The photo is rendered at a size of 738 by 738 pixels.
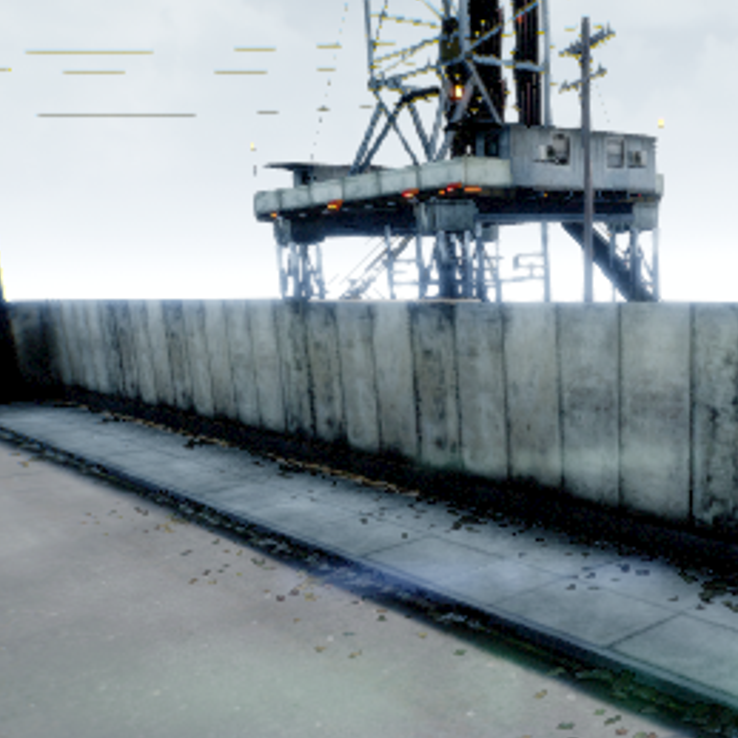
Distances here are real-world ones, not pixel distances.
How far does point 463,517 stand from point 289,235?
24.3 meters

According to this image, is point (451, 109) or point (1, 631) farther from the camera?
point (451, 109)

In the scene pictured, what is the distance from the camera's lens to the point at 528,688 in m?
8.79

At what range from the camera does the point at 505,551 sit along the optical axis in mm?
12739

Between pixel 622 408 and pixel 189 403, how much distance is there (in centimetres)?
1502

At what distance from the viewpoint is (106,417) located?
2903 centimetres

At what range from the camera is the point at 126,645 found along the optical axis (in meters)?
11.1

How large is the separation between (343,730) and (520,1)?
32.7 m

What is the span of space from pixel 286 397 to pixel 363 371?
324 centimetres

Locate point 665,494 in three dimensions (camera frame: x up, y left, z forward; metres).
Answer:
(-1.70, -4.04, 11.78)

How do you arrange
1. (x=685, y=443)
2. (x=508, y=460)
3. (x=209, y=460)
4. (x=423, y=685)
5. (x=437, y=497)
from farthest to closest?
(x=209, y=460) → (x=437, y=497) → (x=508, y=460) → (x=685, y=443) → (x=423, y=685)

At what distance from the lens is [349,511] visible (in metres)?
15.7

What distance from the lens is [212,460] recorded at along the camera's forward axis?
21.3 metres

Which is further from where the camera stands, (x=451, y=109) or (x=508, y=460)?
(x=451, y=109)

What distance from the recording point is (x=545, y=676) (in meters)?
9.00

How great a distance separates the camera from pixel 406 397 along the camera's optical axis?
16.7 m

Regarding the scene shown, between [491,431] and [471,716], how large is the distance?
6.91m

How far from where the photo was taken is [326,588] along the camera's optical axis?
12.4 meters

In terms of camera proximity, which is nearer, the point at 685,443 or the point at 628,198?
the point at 685,443

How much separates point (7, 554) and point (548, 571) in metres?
8.99

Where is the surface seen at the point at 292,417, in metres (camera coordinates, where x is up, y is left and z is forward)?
(-1.17, 1.53, 20.41)

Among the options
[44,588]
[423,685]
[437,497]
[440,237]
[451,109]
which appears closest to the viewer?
[423,685]

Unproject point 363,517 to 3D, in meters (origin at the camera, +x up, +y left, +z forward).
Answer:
(-2.54, 0.02, 15.29)
